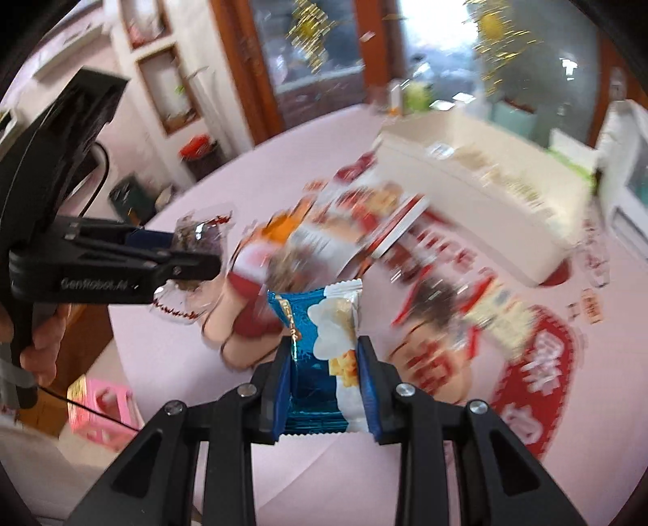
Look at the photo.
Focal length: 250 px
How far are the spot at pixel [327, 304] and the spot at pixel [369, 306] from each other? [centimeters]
13.5 cm
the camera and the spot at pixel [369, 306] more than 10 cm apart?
Yes
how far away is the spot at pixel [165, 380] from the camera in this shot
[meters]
The camera is 0.223 m from the spot at pixel [165, 380].
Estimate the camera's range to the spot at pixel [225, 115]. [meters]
It's 1.206 m away.
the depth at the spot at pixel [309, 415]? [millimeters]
Roughly 89 mm.
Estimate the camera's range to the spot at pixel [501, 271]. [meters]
Looks like 0.239 m.
